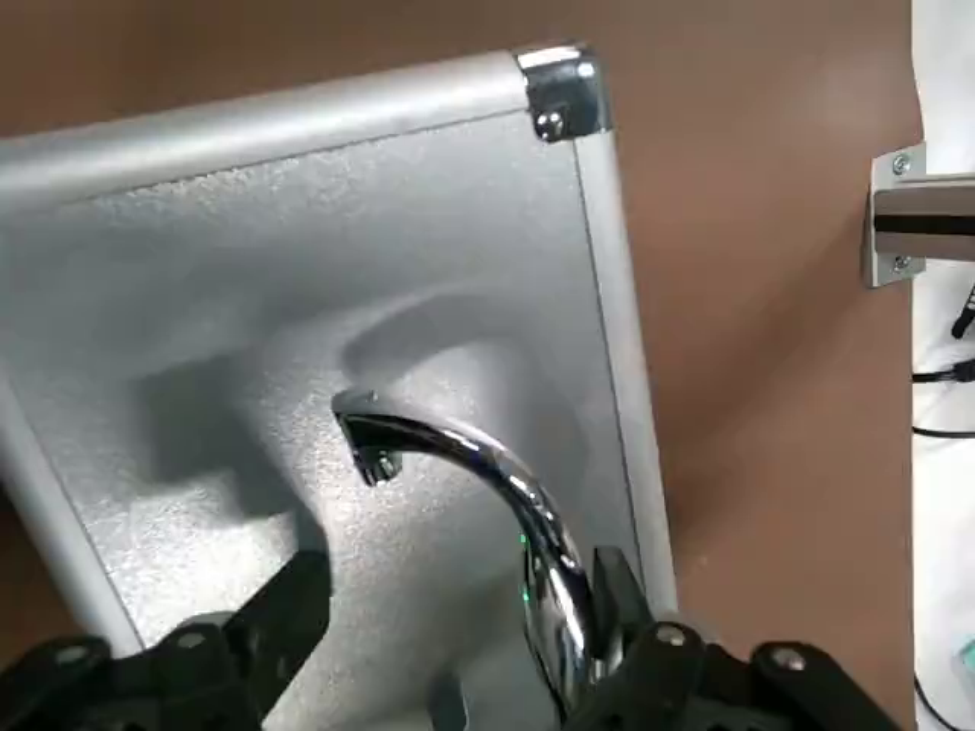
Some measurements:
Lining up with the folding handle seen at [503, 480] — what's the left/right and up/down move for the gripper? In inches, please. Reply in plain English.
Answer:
To center the folding handle seen at [503, 480] on the tool axis, the gripper moves 0 in to the right and 1 in up.
